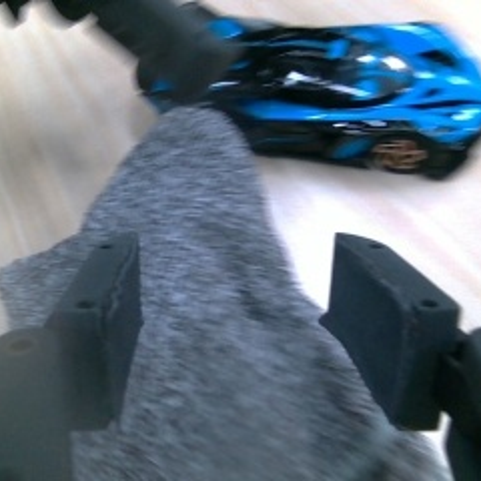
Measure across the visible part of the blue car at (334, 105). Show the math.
True span ≈ 5.8 cm
Endpoints: (330, 159), (340, 27)
Span in the image = √((340 - 330)² + (159 - 27)²) = 132 px
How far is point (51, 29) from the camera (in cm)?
30.0
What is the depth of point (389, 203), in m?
0.173
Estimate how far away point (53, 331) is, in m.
0.068
